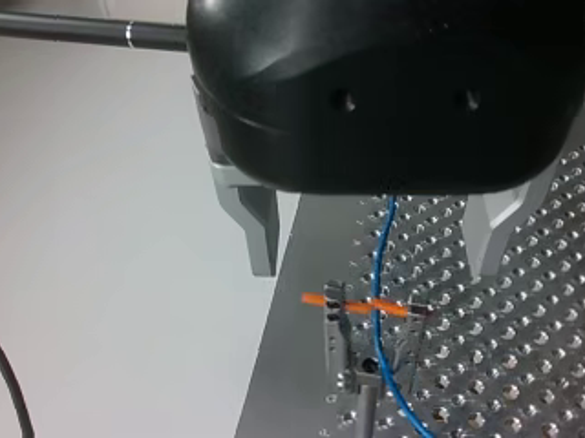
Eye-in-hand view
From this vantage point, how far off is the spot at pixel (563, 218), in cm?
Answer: 39.9
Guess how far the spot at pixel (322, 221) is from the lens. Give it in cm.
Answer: 41.4
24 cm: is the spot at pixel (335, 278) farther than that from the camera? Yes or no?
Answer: yes
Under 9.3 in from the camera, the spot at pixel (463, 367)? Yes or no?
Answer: no
